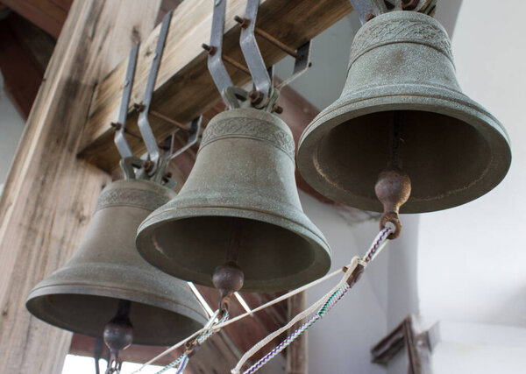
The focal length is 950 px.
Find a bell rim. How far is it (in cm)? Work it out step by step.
Position in the image: (407, 103)
Edges: (298, 144), (508, 138)
Apparent span = √((508 − 298)² + (144 − 138)²) = 210 px
Real span ≈ 34.8 cm
Depth = focal length × real span / apparent span = 950 × 34.8 / 210 = 157.4 cm
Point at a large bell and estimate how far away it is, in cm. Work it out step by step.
Position in the image: (423, 111)
Edges: (351, 46), (467, 201)
Apparent span = √((467 − 351)² + (201 − 46)²) = 194 px
Real span ≈ 35.1 cm
Depth = focal length × real span / apparent span = 950 × 35.1 / 194 = 171.9 cm
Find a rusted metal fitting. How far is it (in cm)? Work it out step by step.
Position in the image: (393, 196)
Edges: (391, 238), (394, 166)
Apparent span = √((394 − 391)² + (238 − 166)²) = 72 px
Real span ≈ 12.0 cm
Depth = focal length × real span / apparent span = 950 × 12.0 / 72 = 158.3 cm
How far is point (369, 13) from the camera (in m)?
1.830
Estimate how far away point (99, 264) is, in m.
2.177
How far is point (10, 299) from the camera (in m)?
2.613
